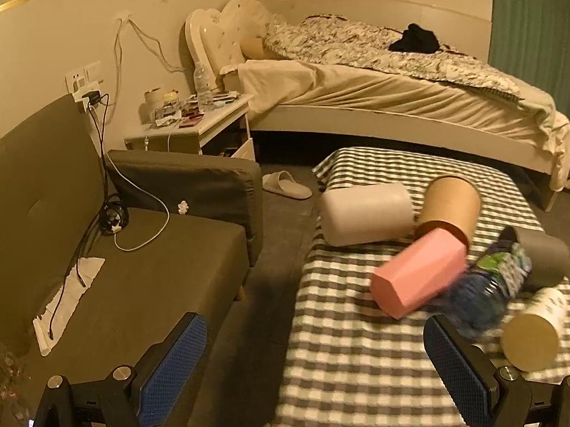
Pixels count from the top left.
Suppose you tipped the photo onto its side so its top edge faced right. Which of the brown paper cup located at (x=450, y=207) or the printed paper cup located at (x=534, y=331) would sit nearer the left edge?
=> The printed paper cup
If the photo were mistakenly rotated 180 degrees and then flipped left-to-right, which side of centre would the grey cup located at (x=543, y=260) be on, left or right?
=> Right
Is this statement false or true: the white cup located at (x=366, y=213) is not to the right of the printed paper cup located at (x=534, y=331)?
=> True
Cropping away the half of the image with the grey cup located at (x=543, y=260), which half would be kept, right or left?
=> Left
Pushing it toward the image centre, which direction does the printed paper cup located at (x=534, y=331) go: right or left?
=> Left
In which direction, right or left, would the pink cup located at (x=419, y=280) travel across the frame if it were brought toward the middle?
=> Left
